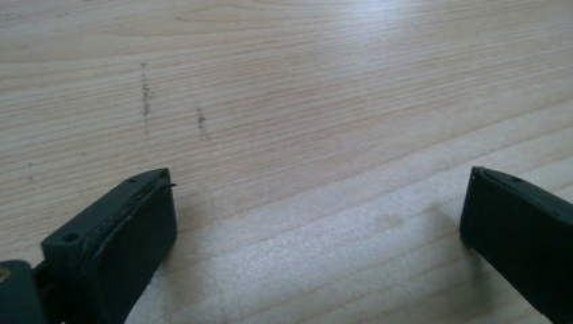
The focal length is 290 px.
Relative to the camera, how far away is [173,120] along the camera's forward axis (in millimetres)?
116

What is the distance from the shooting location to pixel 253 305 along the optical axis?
0.086m

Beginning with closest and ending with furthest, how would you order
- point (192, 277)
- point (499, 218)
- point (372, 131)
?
point (499, 218), point (192, 277), point (372, 131)

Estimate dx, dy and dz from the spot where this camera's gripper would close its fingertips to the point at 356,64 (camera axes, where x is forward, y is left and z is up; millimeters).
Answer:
(14, -21, 50)

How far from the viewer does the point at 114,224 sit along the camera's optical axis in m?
0.061

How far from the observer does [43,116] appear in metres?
0.118

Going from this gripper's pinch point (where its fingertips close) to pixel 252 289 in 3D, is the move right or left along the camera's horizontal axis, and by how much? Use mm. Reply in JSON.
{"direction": "left", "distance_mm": 20}

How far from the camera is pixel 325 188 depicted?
0.336ft

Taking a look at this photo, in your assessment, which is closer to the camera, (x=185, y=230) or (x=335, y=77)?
(x=185, y=230)

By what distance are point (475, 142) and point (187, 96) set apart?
4.51 inches

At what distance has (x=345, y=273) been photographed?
0.090m

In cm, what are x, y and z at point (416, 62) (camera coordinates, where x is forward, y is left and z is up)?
(12.8, -5.7, 4.4)

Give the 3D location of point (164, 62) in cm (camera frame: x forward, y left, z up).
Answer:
(13.0, 5.5, 4.4)

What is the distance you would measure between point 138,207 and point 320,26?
0.377 ft

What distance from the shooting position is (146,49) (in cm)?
13.4

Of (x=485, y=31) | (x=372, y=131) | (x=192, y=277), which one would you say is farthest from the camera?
(x=485, y=31)

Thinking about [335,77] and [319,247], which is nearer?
[319,247]

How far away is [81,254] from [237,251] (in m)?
0.048

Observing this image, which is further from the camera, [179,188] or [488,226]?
[179,188]

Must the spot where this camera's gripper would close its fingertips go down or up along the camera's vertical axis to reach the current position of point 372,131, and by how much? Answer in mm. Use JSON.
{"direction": "up", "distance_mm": 19}

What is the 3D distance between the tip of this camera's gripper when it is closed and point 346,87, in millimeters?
43

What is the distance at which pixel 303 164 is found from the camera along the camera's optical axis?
0.107 metres

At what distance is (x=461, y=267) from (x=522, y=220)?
1.32 inches

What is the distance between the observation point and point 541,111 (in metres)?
0.115

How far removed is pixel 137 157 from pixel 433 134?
112mm

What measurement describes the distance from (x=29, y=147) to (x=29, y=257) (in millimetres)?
44

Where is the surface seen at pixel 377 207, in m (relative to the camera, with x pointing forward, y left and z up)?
(0.099, -0.031, -0.015)
